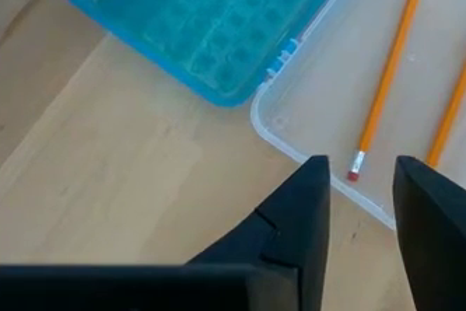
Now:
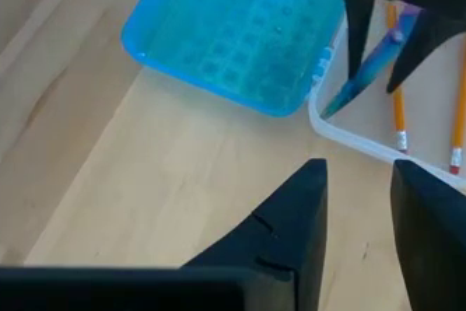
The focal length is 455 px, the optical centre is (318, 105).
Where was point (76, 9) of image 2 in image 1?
out of view
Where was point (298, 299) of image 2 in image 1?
on the gripper
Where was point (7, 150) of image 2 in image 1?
out of view
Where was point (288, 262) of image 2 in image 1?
on the gripper
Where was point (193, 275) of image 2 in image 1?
on the gripper
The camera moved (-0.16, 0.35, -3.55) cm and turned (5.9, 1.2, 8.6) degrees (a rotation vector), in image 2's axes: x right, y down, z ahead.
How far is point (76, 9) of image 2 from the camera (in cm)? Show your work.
Match in image 1: out of view, so can't triangulate
Depth: about 34.3 cm
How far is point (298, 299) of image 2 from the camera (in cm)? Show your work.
Match in image 1: it moves with the camera, so can't triangulate
Depth: about 6.1 cm
